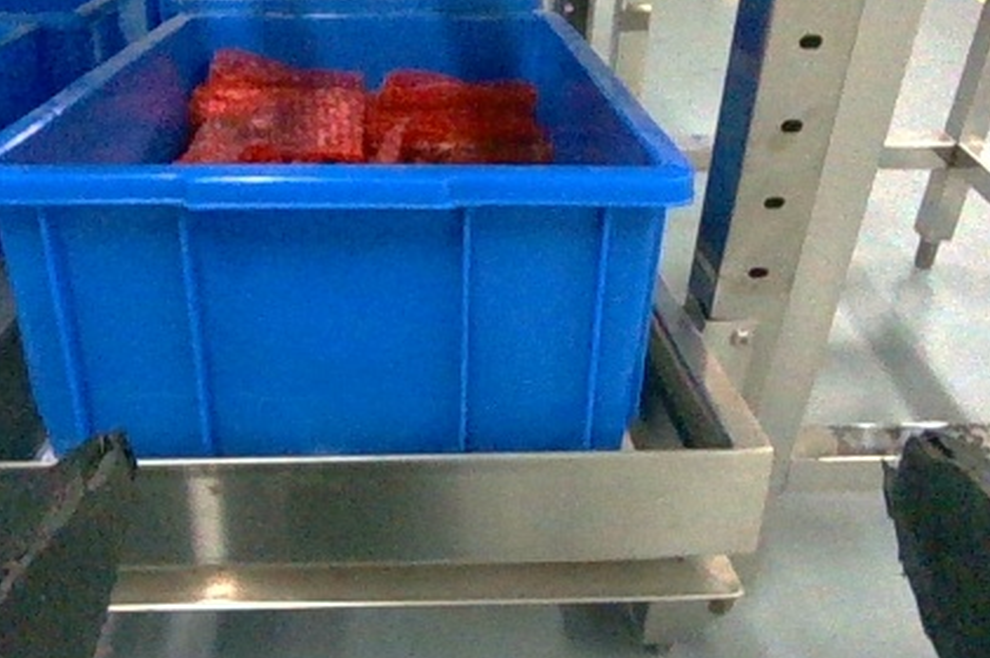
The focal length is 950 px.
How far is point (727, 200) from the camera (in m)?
0.569
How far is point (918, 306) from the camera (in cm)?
126.5
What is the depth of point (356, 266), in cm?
45.5
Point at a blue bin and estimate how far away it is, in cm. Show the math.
Location: (212, 309)
Edge pixels: (4, 239), (662, 232)
Size in the image = √((662 − 4)² + (239 − 232)²) = 658 px
Real size ≈ 31.7 cm
Depth = focal length × real size ÷ size in the image = 950 × 31.7 ÷ 658 = 45.8 cm
